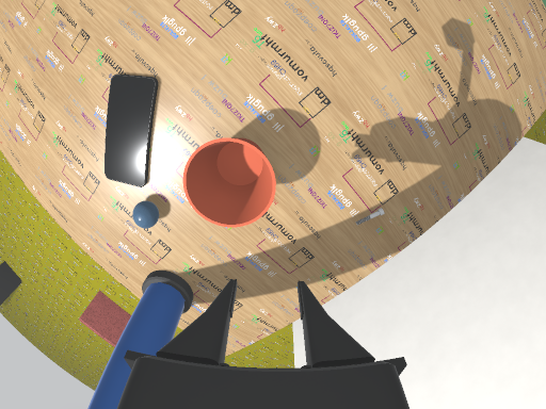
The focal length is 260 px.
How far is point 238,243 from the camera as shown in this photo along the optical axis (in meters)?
0.359

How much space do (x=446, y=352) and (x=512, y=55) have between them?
543 millimetres

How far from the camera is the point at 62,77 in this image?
0.256 meters

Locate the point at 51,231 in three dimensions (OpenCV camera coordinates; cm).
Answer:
(-156.6, 19.2, 134.4)

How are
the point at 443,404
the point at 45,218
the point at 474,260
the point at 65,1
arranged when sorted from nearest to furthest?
1. the point at 65,1
2. the point at 443,404
3. the point at 474,260
4. the point at 45,218

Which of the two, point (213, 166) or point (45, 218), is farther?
point (45, 218)

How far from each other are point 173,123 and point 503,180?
2.603ft

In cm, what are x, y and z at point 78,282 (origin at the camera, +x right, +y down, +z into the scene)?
(-150.0, 60.4, 152.6)

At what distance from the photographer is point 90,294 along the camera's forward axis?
1568mm

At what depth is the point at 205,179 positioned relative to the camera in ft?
0.909

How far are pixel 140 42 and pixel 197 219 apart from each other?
9.93 inches

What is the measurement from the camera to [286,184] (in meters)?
0.322

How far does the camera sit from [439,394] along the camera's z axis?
313 millimetres

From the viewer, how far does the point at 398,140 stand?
0.965 feet

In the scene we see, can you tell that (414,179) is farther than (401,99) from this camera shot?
Yes

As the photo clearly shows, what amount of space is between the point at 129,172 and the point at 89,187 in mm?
95

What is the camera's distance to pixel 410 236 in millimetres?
352

